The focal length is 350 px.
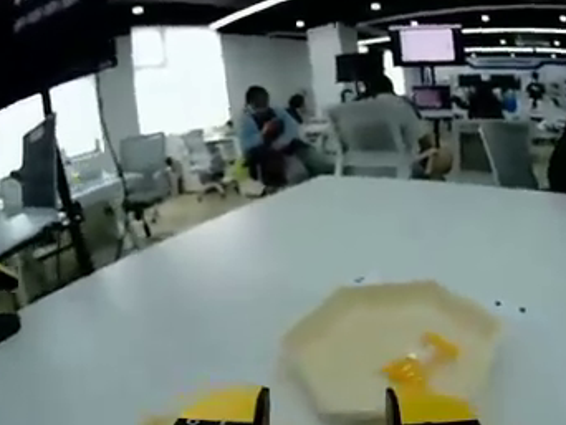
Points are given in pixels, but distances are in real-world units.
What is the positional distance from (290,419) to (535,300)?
0.33 m

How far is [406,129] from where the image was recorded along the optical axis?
5.803 ft

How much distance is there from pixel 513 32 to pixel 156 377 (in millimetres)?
6960

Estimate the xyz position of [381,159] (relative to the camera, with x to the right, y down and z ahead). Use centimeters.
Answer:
(53.7, -29.5, 186.3)

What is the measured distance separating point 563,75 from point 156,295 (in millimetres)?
6533

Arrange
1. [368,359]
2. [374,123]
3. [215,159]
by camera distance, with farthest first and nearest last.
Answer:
[215,159] > [374,123] > [368,359]

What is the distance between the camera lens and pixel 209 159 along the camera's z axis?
4.56 meters

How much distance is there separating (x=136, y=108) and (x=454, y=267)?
200.12 inches

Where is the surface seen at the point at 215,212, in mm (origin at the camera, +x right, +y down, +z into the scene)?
(-731, -2, 3775)

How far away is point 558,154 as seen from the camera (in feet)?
2.56

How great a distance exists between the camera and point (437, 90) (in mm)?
2514

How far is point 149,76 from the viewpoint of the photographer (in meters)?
4.73

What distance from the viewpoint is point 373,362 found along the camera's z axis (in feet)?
1.02

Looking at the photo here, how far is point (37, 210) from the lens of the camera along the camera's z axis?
30.95 inches

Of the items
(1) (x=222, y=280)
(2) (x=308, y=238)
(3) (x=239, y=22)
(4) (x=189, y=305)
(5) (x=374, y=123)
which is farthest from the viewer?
(3) (x=239, y=22)

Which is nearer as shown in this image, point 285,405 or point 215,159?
point 285,405

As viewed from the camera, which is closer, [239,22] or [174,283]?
[174,283]

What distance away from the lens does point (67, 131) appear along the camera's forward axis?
394.9cm

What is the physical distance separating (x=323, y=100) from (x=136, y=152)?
4060mm

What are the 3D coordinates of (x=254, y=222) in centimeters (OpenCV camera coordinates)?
(-6.8, 2.3, 81.6)

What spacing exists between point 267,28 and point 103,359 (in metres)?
6.52

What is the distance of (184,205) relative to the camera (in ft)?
14.09

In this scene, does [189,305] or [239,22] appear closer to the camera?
[189,305]
